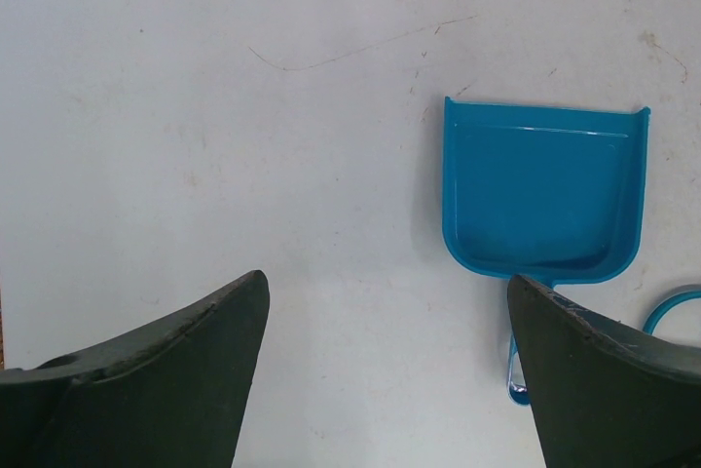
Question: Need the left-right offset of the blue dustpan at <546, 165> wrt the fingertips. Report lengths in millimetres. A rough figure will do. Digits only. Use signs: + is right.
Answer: 104

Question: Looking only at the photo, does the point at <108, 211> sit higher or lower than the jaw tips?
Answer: higher

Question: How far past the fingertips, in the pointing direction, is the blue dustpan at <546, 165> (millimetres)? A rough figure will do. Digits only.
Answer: 126

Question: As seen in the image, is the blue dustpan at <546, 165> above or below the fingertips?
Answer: above

